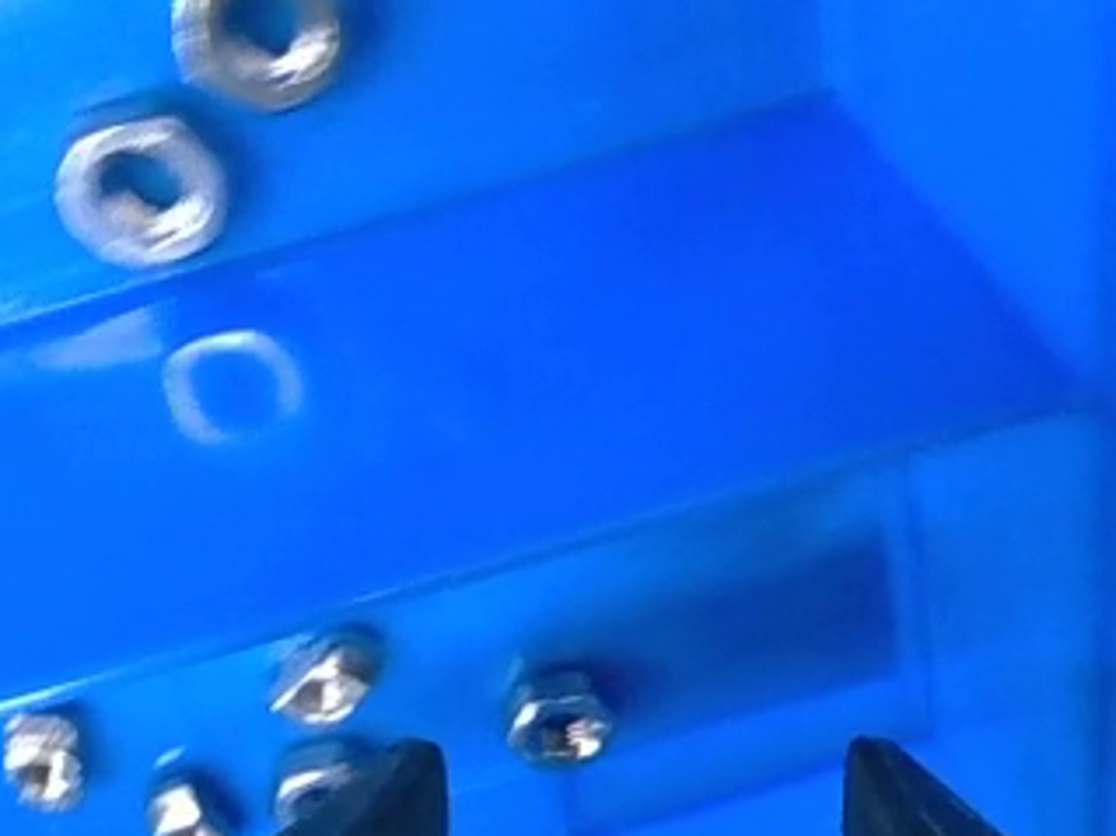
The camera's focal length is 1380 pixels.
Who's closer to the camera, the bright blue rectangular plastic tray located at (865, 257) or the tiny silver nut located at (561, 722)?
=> bright blue rectangular plastic tray
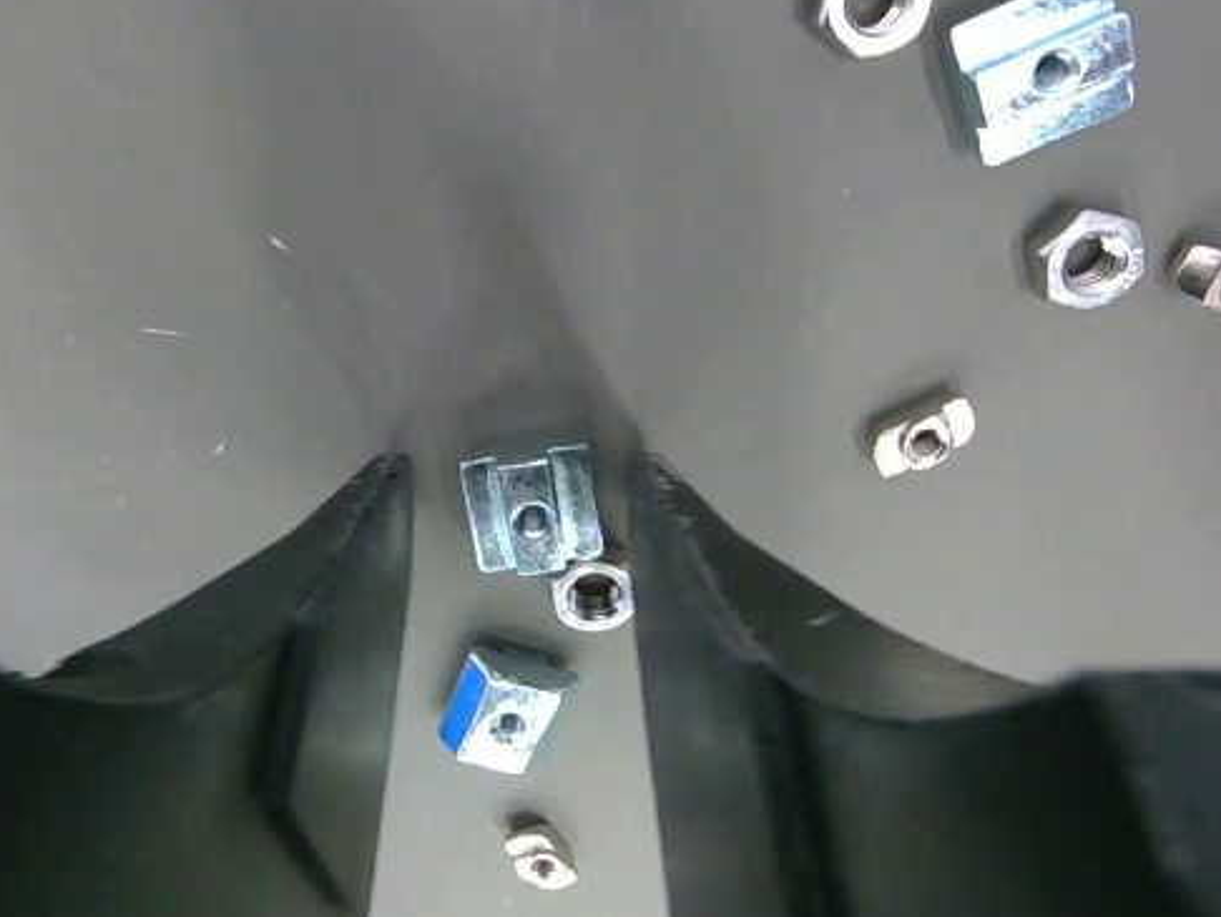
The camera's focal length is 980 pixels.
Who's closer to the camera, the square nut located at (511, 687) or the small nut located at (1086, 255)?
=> small nut
